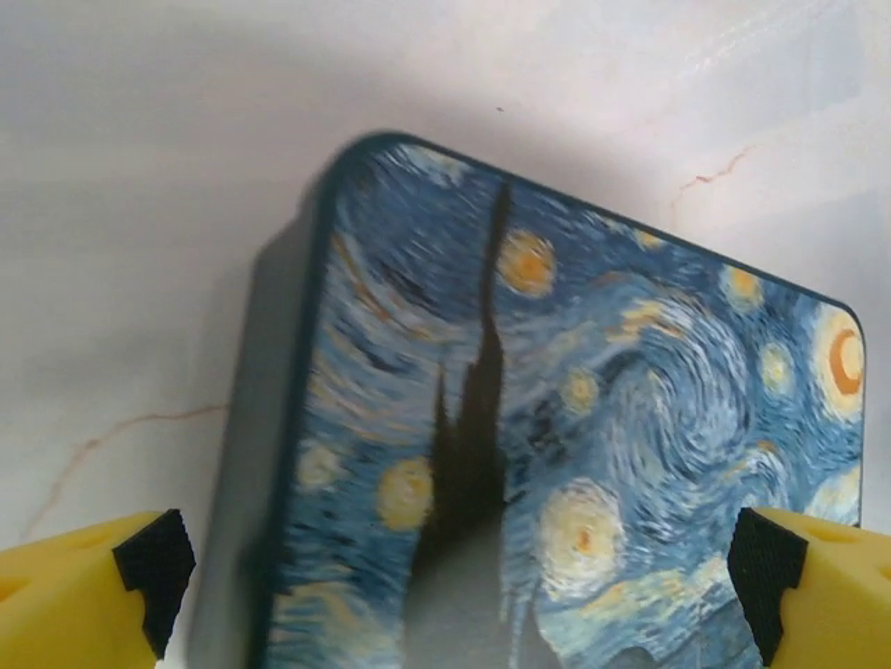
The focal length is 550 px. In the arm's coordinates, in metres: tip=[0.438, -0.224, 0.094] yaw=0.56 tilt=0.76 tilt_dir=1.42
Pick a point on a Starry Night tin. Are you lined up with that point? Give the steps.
Starry Night tin: at (515, 407)
Where the gripper would land if lowered straight down: (447, 534)
Offset right in the image ≈ 0.014 m
Offset up in the image ≈ 0.022 m
Image right, in the arm's axes = (cos(yaw), sin(yaw)) = (cos(0.56), sin(0.56)) = (0.847, 0.531)
Image up, in the arm's axes = (-sin(yaw), cos(yaw)) = (-0.531, 0.847)
Move = offset right · image right + offset up · image up = 0.014 · (0.847, 0.531) + 0.022 · (-0.531, 0.847) = (0.000, 0.026) m
Goal = tip + move = (0.438, -0.224) + (0.000, 0.026) = (0.438, -0.198) m
Length of the move = √(0.000² + 0.026²) = 0.026 m
Lined up (within 0.02 m)? 0.026 ≥ 0.02, so no
